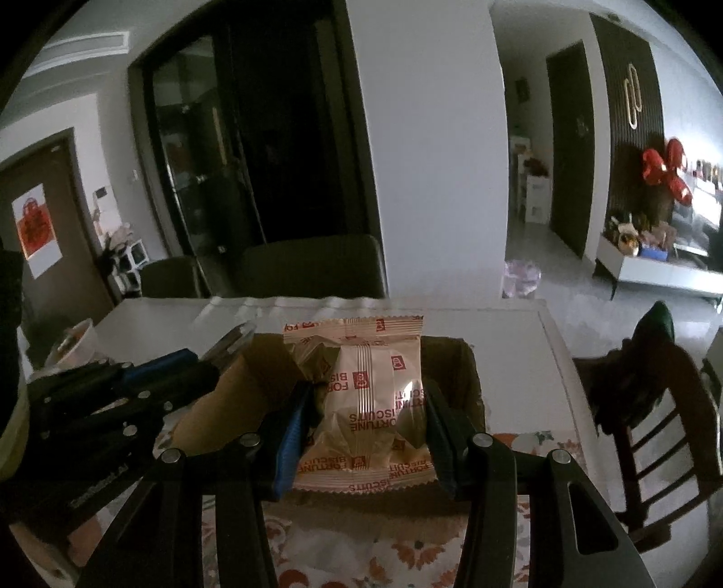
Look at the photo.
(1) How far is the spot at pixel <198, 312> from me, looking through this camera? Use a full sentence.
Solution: From the look of it, the spot at pixel <198, 312> is 24.7 in from the camera.
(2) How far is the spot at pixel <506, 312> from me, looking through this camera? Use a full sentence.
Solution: From the look of it, the spot at pixel <506, 312> is 18.3 in from the camera.
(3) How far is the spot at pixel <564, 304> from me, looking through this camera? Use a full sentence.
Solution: From the look of it, the spot at pixel <564, 304> is 61.5 in from the camera.
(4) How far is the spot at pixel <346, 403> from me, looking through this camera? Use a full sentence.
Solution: From the look of it, the spot at pixel <346, 403> is 4.0 in from the camera.
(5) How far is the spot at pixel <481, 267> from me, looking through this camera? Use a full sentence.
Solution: From the look of it, the spot at pixel <481, 267> is 50.2 in from the camera.
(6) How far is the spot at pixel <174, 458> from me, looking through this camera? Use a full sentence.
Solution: From the look of it, the spot at pixel <174, 458> is 2.4 in from the camera.
